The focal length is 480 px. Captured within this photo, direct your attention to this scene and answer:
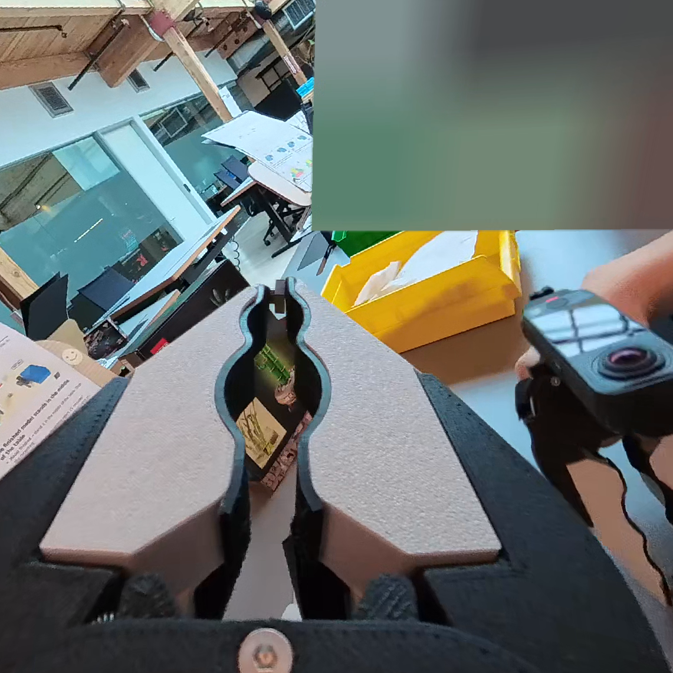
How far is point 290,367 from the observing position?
68.4 centimetres

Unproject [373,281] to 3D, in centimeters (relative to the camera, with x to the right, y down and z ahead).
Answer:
(5.2, -8.8, 76.1)

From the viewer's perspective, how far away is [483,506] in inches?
2.90

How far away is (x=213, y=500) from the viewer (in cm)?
7.0

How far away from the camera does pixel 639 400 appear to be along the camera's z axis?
22.3 cm

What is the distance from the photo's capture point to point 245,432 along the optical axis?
61.0 cm

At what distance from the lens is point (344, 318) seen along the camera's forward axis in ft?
0.38

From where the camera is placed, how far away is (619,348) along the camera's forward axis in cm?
24.8

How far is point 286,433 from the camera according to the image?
0.66 meters

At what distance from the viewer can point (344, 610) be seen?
1.401 feet

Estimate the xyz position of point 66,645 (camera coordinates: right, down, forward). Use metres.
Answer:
(-0.029, 0.033, 0.049)
